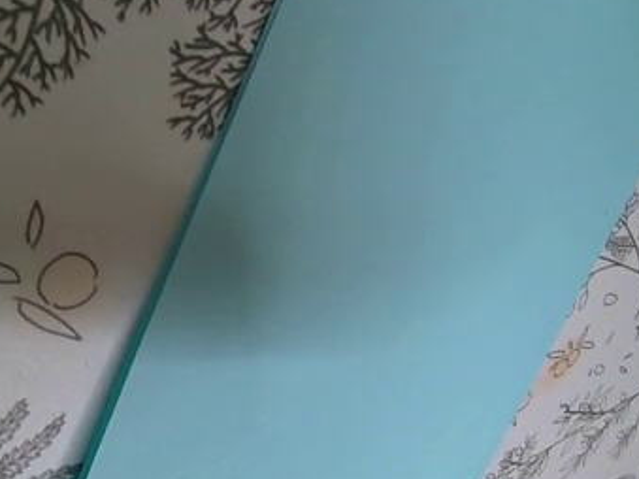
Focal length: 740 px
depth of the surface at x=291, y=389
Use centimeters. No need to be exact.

11 cm or so.

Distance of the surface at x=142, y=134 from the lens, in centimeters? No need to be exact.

The depth is 8 cm.

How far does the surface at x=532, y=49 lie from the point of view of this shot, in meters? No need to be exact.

0.12 m from the camera.

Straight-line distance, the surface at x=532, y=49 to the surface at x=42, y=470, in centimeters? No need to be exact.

It's about 9 cm.

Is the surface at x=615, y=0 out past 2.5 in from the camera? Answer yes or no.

yes

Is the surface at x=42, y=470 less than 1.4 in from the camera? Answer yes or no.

no

